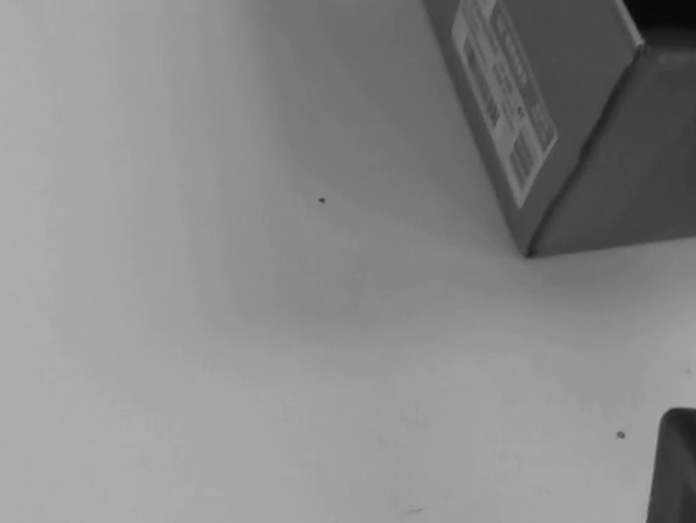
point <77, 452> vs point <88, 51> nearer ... point <77, 452>
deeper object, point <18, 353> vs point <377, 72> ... point <377, 72>
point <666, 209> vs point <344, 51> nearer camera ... point <666, 209>
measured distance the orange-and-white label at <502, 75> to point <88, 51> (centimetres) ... 19.3
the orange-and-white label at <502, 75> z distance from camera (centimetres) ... 42.2
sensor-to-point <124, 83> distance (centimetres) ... 45.1
